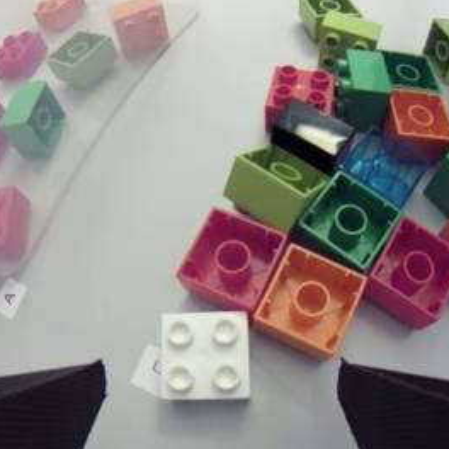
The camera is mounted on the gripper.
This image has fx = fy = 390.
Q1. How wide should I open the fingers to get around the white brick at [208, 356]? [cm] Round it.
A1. Roughly 3 centimetres.

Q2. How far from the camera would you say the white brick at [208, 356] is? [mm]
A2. Roughly 133 millimetres from the viewpoint.

